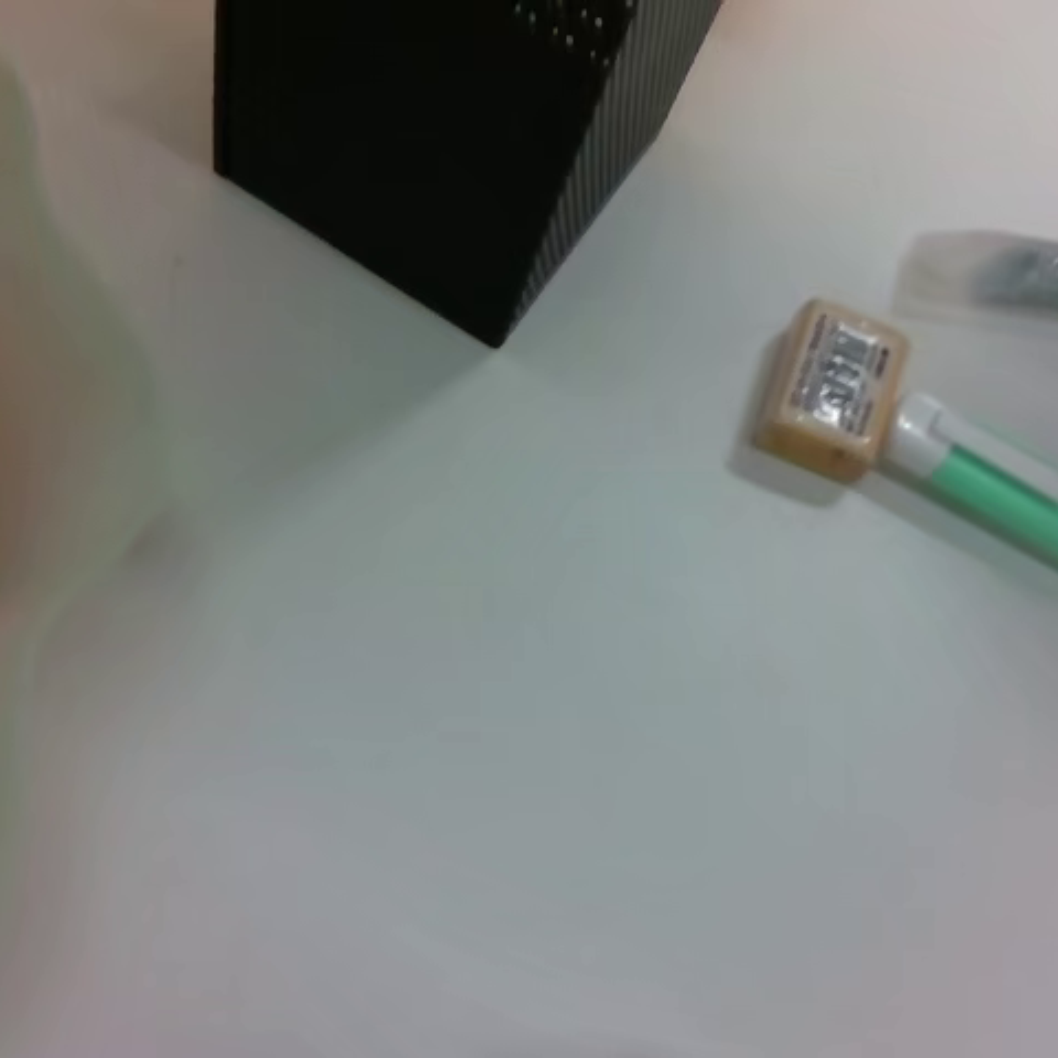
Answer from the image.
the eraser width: 0.025 meters
